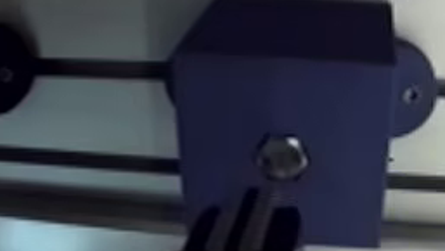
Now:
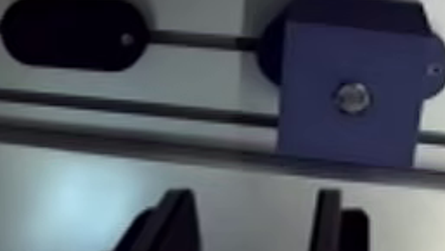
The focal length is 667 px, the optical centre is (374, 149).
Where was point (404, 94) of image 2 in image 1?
[362, 142]
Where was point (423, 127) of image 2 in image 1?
[399, 171]
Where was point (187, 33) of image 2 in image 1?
[81, 61]
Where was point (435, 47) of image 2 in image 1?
[409, 65]
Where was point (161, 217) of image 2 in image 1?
moved
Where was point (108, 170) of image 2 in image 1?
[10, 234]
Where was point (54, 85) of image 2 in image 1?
out of view
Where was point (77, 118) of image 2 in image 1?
out of view
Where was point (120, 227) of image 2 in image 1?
out of view
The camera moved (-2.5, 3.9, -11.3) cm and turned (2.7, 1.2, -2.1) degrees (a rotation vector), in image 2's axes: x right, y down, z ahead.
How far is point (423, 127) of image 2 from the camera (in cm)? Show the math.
Match in image 1: (399, 171)
Lens distortion: small
With the camera's turn undone = (399, 171) rotated by (-2.7, -1.2, 2.1) degrees = (384, 203)
Disparity in y = 203 - 127 = 76 px
Pixels from centre = 203 - 149 = 54 px
Depth = (focal length * move down - pixels from centre * move ahead) / disparity = (667 * 3.9 - 54 * (-11.3)) / 76 = (2601.3 - (-610.2)) / 76 = 3211.5 / 76 = 42.3 cm
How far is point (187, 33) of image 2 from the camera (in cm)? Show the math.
Match in image 1: (81, 61)
Lens distortion: too large to triangulate
Estimated depth ~ 40.3 cm
